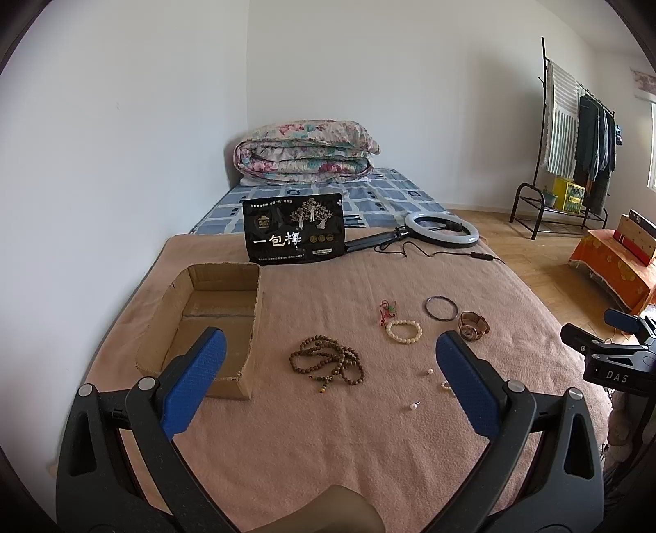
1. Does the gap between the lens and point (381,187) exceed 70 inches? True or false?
False.
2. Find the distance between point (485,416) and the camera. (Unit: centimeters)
~6.0 centimeters.
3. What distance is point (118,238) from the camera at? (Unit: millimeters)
~430 millimeters.
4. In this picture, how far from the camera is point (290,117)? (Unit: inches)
~59.1 inches.
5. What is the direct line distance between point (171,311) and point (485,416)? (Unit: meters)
~0.471 meters.
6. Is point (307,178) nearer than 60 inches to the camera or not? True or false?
True.
